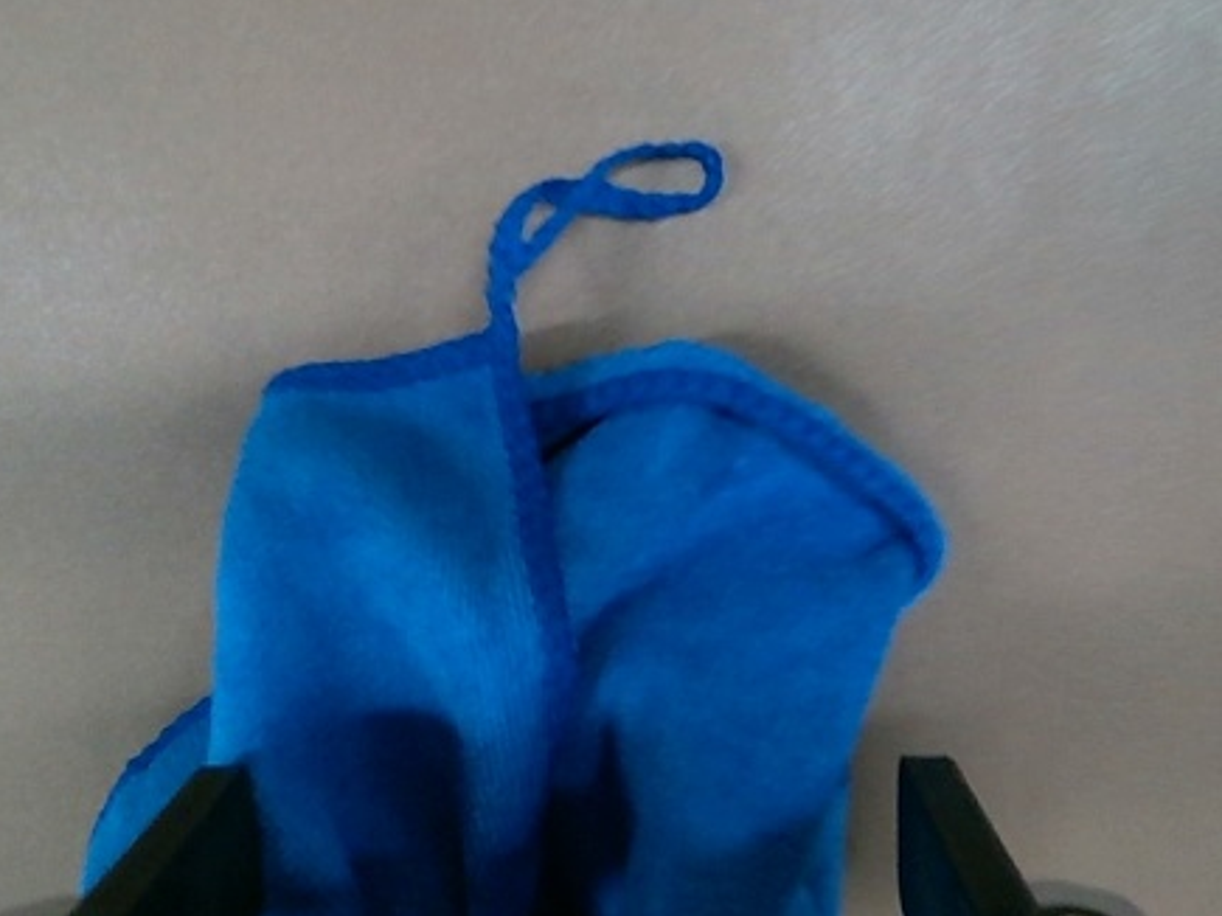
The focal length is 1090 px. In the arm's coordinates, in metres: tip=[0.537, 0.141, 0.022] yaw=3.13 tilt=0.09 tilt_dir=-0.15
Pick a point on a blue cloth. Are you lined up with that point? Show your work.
Blue cloth: pixel (563, 639)
Spot straight below the gripper: (578, 782)
Gap right in the image ≈ 0.001 m
Gap up in the image ≈ 0.029 m
Image right, in the arm's axes = (cos(yaw), sin(yaw)) = (cos(3.13), sin(3.13)) = (-1.000, 0.012)
Image up, in the arm's axes = (-sin(yaw), cos(yaw)) = (-0.012, -1.000)
Move = gap right × image right + gap up × image up = 0.001 × (-1.000, 0.012) + 0.029 × (-0.012, -1.000) = (-0.001, -0.029) m
Target = tip + move = (0.537, 0.141) + (-0.001, -0.029) = (0.536, 0.112) m
Length of the move = √((-0.001)² + (-0.029)²) = 0.029 m
Lined up (within 0.02 m)? 0.029 ≥ 0.02, so no
